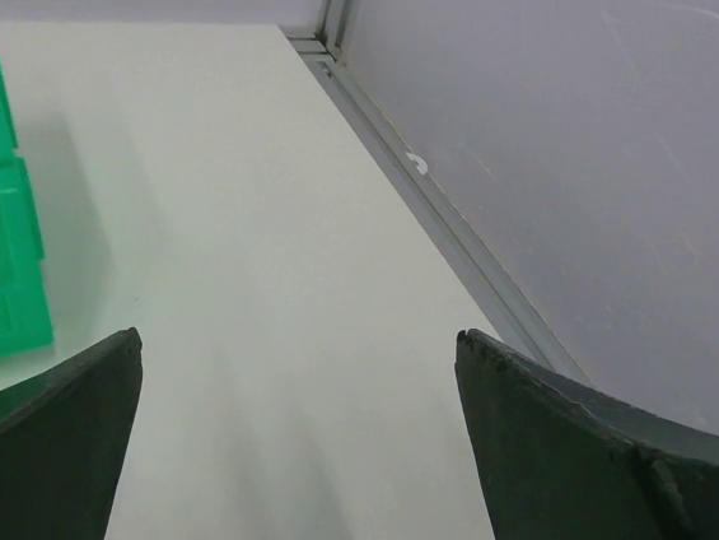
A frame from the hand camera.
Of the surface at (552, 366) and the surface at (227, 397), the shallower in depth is the surface at (227, 397).
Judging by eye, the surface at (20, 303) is 20.9 cm from the camera.
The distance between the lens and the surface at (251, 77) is 46.7 cm.
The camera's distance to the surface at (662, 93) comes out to 31.1 cm.
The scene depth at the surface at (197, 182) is 35.4 cm.
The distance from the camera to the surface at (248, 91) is 45.0 cm.
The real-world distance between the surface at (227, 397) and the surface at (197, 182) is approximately 16.2 cm.
